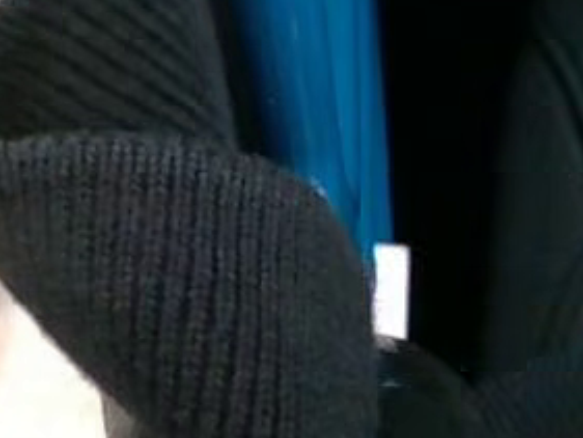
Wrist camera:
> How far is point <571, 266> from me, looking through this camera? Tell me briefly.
Depth: 4.8 inches.
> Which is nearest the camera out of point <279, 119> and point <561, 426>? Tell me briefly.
Point <279, 119>.
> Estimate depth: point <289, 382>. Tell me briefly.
2.3 inches or so.
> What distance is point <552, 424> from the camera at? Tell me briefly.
3.9 inches or so.
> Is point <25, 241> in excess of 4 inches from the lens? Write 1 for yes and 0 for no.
0
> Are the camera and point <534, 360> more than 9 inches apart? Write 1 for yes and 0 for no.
0
